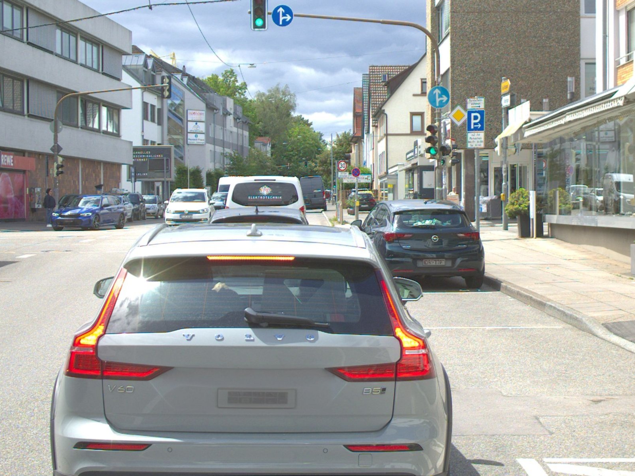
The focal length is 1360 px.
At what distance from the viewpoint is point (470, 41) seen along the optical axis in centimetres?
5305

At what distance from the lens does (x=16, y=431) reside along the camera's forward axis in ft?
31.0

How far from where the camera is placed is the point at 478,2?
53.0 meters

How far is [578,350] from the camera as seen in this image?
14349mm

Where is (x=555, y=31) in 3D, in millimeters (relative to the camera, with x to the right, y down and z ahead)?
(9287, -8010, 53031)

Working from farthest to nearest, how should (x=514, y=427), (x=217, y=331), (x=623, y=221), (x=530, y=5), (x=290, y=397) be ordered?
1. (x=530, y=5)
2. (x=623, y=221)
3. (x=514, y=427)
4. (x=217, y=331)
5. (x=290, y=397)

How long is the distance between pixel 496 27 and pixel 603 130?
2259 cm

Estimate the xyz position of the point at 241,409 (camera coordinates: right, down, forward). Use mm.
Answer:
(-315, 703, 5623)

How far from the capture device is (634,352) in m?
14.3

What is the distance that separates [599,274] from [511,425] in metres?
14.0

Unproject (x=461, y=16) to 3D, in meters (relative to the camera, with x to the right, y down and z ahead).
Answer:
(6.20, -9.51, 58.63)

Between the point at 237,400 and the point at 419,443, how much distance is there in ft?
2.56

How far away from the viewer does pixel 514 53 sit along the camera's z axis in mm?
53015

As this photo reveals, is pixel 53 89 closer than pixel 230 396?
No

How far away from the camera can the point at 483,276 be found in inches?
870

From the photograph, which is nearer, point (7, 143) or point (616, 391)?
point (616, 391)

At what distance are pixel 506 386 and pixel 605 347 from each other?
3147 millimetres

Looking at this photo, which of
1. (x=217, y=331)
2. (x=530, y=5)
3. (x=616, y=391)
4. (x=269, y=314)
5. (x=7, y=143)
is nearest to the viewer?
(x=217, y=331)

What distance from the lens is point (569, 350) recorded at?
14332 mm

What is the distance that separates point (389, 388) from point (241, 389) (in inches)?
24.6

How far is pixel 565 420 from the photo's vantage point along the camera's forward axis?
10.2 m

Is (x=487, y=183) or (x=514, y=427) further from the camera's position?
(x=487, y=183)

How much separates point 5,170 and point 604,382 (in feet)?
177
